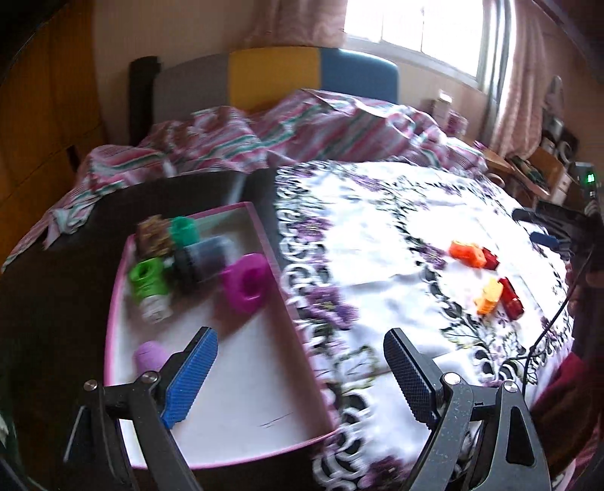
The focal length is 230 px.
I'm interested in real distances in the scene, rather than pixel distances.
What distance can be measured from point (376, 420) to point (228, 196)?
41.0cm

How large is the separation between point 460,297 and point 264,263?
0.257m

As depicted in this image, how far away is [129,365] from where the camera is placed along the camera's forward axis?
17.7 cm

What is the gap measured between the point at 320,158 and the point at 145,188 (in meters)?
0.488

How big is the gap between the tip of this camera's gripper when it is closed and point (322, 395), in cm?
6.9

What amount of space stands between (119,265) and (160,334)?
17.0cm

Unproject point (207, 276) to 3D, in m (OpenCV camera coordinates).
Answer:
(-0.098, 0.013, 0.233)

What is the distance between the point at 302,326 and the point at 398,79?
114.5cm

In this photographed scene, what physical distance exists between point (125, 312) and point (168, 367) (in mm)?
208

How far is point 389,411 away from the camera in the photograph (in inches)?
6.47

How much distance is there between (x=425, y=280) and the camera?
10.79 inches

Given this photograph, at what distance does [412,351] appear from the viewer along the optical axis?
86mm

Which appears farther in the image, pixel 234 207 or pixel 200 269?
pixel 234 207

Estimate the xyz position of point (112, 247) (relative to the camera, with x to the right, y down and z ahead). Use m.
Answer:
(-0.328, -0.028, 0.308)

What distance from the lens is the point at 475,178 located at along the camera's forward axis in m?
0.544

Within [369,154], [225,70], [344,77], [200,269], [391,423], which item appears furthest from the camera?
[344,77]

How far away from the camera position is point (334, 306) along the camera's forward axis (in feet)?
0.790

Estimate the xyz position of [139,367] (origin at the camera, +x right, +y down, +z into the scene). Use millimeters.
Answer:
(-142, 91, 155)

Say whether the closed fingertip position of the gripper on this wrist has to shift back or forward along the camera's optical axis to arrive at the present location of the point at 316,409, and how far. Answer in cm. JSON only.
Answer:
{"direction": "forward", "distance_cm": 3.5}

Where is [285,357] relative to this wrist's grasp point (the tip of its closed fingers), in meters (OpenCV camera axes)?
(-0.012, 0.050, 0.068)

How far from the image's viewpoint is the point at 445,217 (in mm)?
387

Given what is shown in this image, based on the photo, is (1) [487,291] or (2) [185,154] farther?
(2) [185,154]

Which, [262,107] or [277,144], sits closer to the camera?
[277,144]

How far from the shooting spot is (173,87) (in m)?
0.674

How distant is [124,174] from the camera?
1.500ft

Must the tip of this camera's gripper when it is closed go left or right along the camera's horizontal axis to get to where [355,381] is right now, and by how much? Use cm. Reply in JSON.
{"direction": "right", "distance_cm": 5.0}

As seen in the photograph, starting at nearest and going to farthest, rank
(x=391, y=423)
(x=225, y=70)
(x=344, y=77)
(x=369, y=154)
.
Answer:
1. (x=391, y=423)
2. (x=369, y=154)
3. (x=225, y=70)
4. (x=344, y=77)
